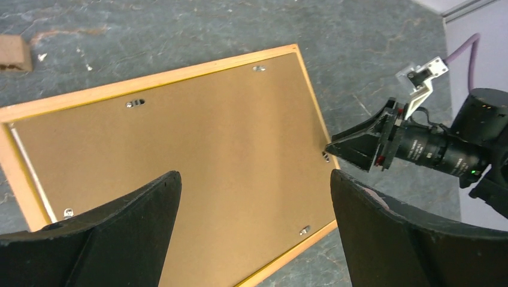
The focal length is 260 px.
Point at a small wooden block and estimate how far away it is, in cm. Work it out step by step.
Pixel: (15, 50)
Opposite edges: (16, 35), (16, 70)
Size in pixels = 70 - 35 = 35 px
Physical size ≈ 3.8 cm
Depth = focal length × physical size / size in pixels = 260 × 3.8 / 35 = 28.2 cm
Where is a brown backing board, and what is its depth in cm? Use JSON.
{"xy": [226, 127], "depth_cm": 39.8}
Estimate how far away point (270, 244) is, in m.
0.41
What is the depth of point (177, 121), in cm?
36.3
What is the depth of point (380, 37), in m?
0.61
